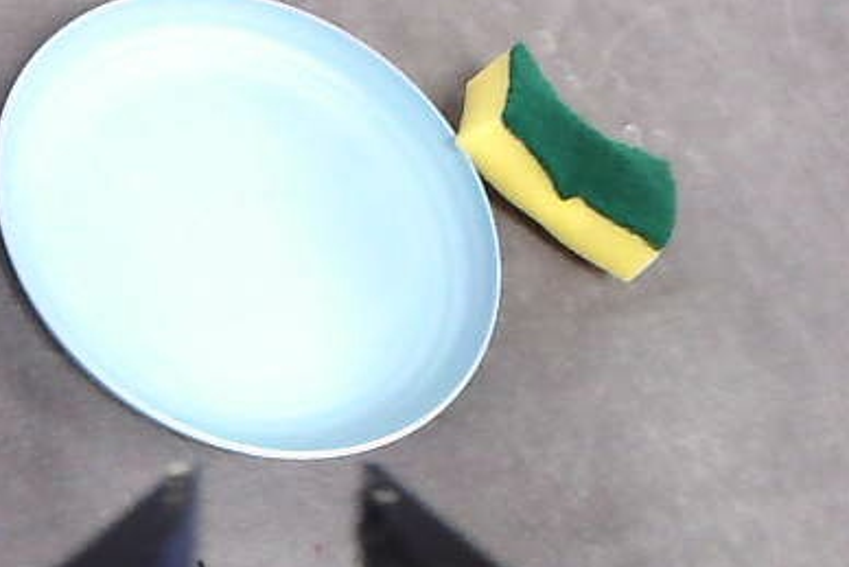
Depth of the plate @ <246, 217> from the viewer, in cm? Approximately 39.6 centimetres.
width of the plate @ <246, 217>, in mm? Approximately 200 millimetres.
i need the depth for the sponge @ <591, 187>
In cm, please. Approximately 43.8 centimetres.
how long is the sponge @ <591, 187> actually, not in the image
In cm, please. Approximately 11.3 centimetres.
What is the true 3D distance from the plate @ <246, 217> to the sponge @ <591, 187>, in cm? Approximately 15.7 centimetres.
